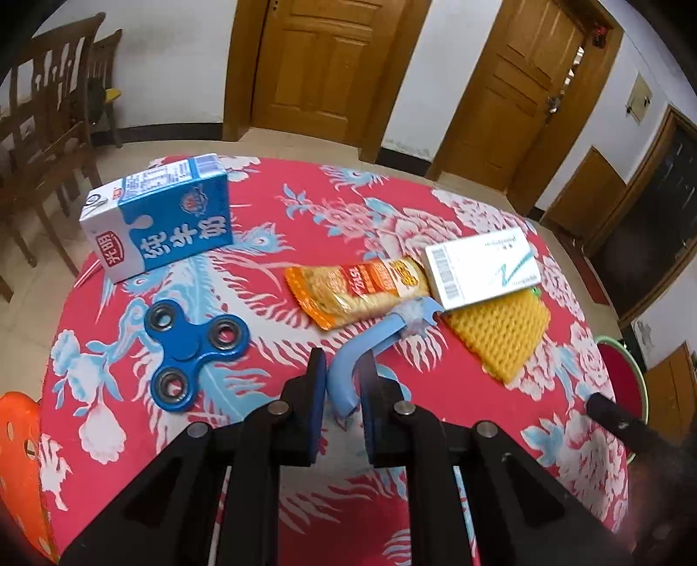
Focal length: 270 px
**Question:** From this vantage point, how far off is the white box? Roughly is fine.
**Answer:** 7 inches.

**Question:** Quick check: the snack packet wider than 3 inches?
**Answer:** No.

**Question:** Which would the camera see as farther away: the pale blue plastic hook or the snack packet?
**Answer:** The snack packet.

